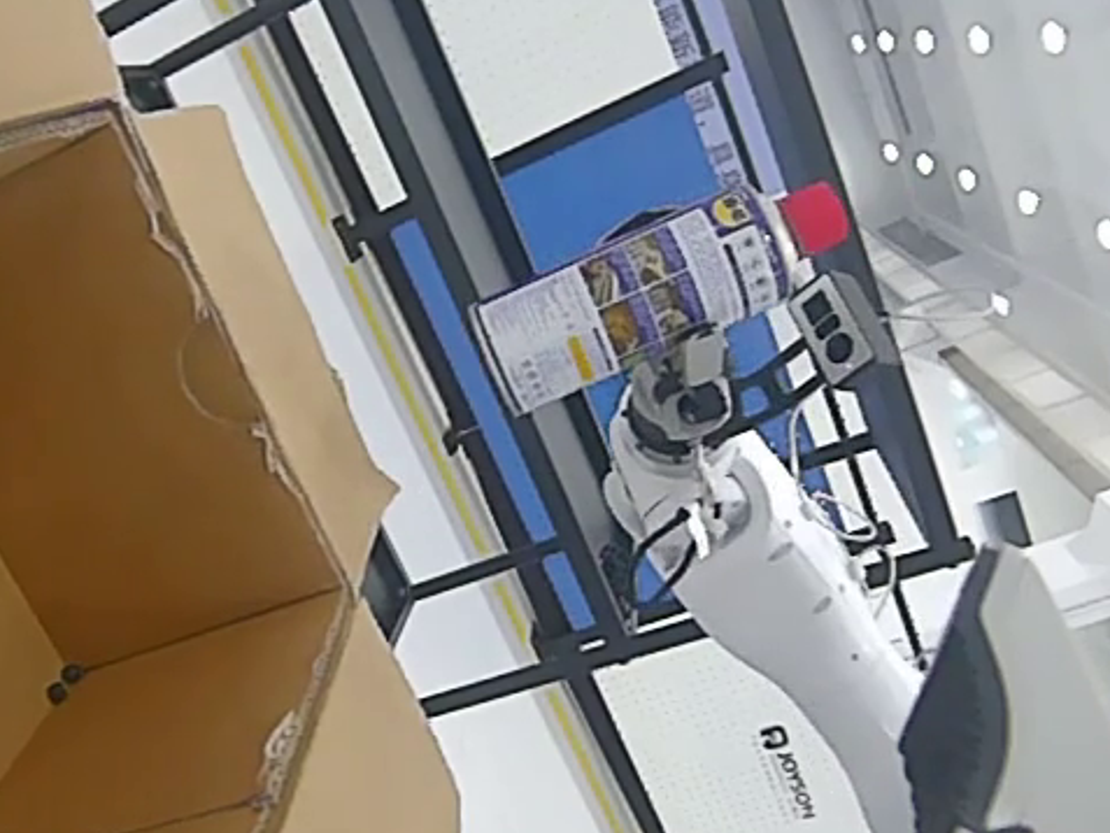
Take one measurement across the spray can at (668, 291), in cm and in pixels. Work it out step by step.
True span ≈ 6.3 cm
Endpoints: (639, 223), (688, 336)
Span in pixels = √((688 − 639)² + (336 − 223)²) = 123 px
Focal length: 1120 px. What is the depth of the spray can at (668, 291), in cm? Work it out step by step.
Depth = focal length × true span / span in pixels = 1120 × 6.3 / 123 = 57.4 cm
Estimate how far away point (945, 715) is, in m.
0.104
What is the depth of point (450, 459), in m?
3.459
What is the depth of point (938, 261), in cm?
622.6
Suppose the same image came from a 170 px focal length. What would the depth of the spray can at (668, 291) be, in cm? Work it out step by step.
Depth = focal length × true span / span in pixels = 170 × 6.3 / 123 = 8.7 cm
